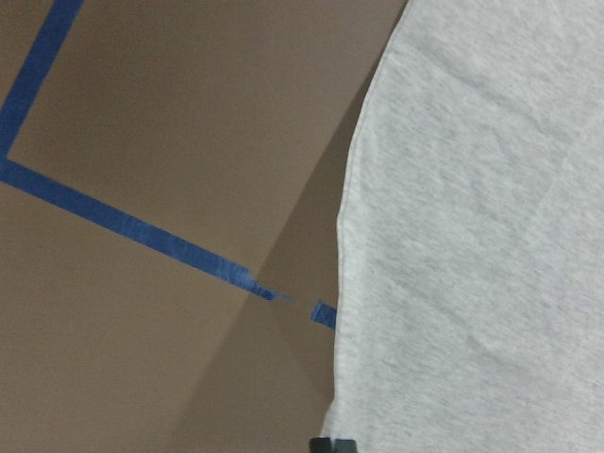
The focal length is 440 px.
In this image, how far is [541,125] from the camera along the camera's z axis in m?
0.233

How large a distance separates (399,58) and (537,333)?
16.7cm

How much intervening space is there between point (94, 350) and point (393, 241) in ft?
0.496

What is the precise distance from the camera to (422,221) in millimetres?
224

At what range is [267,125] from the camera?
0.209 m

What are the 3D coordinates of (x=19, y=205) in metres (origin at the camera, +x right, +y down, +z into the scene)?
(-0.124, -0.011, 0.192)

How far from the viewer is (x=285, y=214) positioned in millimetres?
215

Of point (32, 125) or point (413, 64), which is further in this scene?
point (413, 64)

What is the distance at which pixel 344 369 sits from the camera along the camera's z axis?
0.218 metres

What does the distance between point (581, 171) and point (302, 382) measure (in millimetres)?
190

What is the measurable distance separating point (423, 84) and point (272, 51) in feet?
0.250

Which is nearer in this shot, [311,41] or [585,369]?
[311,41]

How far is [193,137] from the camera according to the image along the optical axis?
0.203 meters

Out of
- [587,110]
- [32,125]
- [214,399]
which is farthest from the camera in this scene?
[587,110]

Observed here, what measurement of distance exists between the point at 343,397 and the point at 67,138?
17.7 cm

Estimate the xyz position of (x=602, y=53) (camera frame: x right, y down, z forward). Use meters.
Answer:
(0.163, -0.096, 0.236)

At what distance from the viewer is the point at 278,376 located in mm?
222

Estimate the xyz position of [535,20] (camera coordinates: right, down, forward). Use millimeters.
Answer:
(121, -108, 227)

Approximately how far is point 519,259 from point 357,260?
92mm

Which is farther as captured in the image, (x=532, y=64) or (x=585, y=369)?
(x=585, y=369)

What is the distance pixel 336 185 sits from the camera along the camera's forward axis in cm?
21.8

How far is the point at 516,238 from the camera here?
0.236 m

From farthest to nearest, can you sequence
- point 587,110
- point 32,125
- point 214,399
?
point 587,110 → point 214,399 → point 32,125
